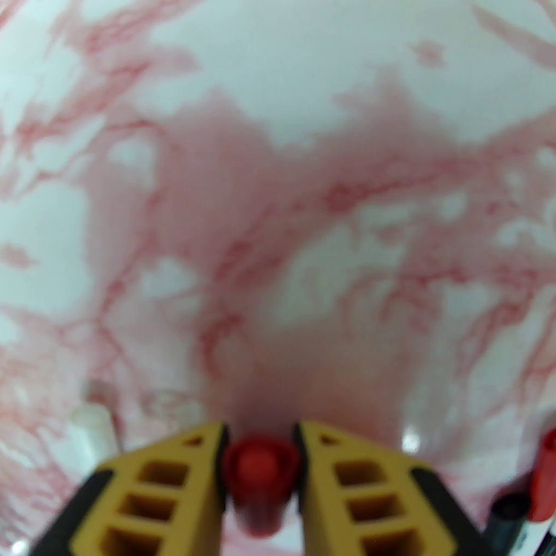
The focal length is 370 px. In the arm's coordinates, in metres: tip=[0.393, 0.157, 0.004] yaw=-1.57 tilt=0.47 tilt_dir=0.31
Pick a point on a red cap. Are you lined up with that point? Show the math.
Red cap: at (260, 472)
Where the gripper would land: (271, 441)
Offset right in the picture ≈ 0.001 m
Offset up in the picture ≈ 0.003 m
Picture right, in the arm's axes = (cos(yaw), sin(yaw)) = (cos(-1.57), sin(-1.57)) = (0.001, -1.000)
Picture up, in the arm's axes = (-sin(yaw), cos(yaw)) = (1.000, 0.001)
Move = offset right · picture right + offset up · picture up = 0.001 · (0.001, -1.000) + 0.003 · (1.000, 0.001) = (0.003, -0.001) m
Target = tip + move = (0.393, 0.157) + (0.003, -0.001) = (0.396, 0.156) m
Length of the move = √(0.003² + (-0.001)²) = 0.003 m
Lined up (within 0.02 m)? 0.003 < 0.02, so yes
